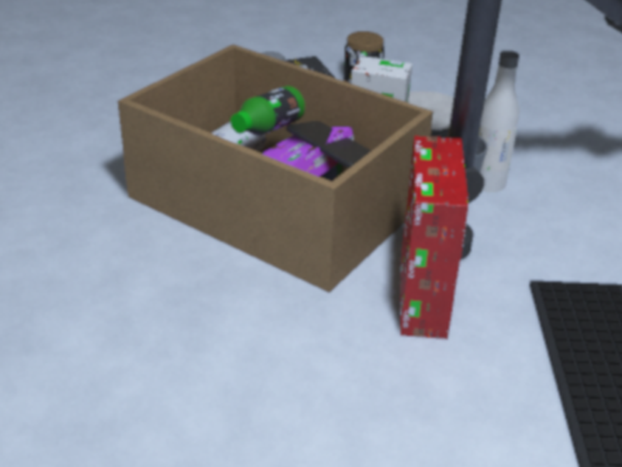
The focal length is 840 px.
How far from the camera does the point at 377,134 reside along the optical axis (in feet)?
4.210

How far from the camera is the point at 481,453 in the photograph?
93.4 centimetres

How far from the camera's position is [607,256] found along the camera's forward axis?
1223 mm

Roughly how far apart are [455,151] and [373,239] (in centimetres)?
21.1

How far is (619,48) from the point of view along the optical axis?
1836 mm

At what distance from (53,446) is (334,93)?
65.5 centimetres

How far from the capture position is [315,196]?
1069 mm

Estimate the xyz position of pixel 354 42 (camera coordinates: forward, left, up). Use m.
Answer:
(1.586, -0.083, 0.366)

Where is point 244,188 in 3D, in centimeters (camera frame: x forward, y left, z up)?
(114.3, 9.1, 6.2)

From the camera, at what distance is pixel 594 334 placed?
3.494ft

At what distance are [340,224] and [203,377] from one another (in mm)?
259

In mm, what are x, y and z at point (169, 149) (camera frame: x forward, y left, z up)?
(1197, 201, 120)

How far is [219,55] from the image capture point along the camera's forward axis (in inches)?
53.15

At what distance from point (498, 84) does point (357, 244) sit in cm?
34.2

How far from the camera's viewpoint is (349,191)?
1.081m

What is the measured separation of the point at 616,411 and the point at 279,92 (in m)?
0.635

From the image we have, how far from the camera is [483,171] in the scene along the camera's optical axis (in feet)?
4.384
